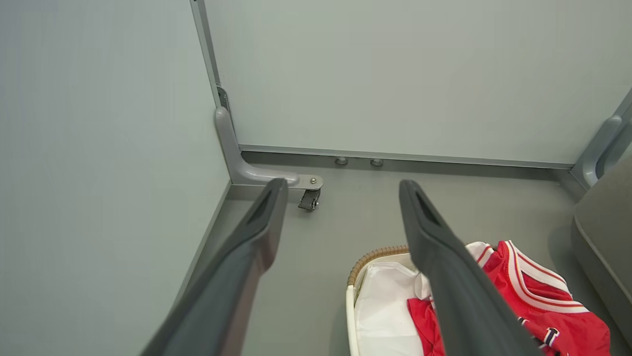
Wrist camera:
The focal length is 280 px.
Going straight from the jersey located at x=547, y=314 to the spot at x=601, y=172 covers 61 cm.
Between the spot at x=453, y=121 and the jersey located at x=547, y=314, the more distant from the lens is the spot at x=453, y=121.
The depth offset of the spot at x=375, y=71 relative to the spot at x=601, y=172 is -9 cm.
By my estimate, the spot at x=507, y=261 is 40 cm from the camera.
